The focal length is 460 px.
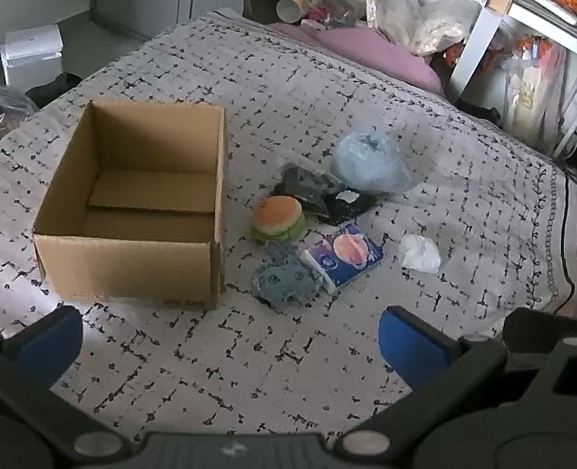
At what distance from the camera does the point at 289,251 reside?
466 millimetres

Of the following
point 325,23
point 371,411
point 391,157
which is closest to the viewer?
point 371,411

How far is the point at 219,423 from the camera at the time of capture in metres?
0.347

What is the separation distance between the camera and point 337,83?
28.49 inches

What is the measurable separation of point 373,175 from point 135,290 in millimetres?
300

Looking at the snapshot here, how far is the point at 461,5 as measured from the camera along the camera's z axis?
92.6cm

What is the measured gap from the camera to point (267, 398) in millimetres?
373

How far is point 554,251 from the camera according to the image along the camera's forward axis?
58.6cm

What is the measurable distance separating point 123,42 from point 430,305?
5.148ft

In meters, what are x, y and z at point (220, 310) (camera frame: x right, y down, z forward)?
(-0.063, 0.071, 0.420)

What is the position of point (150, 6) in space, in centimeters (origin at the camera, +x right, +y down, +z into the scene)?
(-49.5, -84.3, 148.8)

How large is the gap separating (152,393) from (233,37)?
2.088ft

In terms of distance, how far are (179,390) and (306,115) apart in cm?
44.1

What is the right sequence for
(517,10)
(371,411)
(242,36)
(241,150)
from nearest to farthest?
(371,411) → (241,150) → (517,10) → (242,36)

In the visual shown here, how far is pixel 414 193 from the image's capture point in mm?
579

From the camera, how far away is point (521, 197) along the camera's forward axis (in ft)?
2.078

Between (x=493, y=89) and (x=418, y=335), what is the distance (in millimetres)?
1248

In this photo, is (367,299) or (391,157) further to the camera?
(391,157)

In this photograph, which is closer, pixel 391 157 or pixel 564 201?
pixel 391 157

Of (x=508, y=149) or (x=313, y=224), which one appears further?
(x=508, y=149)

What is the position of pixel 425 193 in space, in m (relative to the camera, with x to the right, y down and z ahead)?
(0.181, -0.052, 0.583)

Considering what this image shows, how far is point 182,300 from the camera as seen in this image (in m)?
0.390

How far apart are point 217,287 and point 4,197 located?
0.281 m
